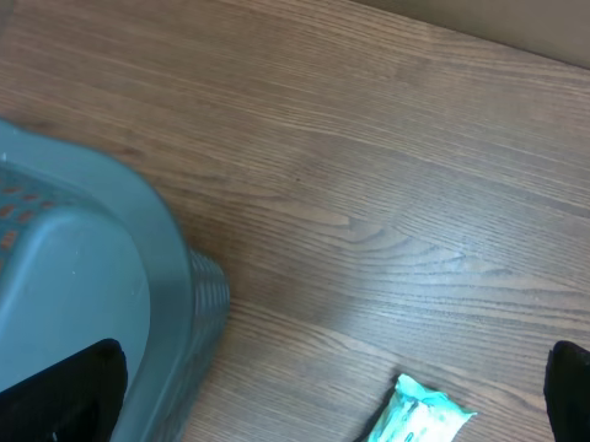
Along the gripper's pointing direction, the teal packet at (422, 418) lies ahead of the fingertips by 0.192 m.
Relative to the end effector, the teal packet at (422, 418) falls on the right.
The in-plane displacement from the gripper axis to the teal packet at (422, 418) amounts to 0.090 m right and 0.270 m down.
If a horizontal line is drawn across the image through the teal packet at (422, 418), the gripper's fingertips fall above it.
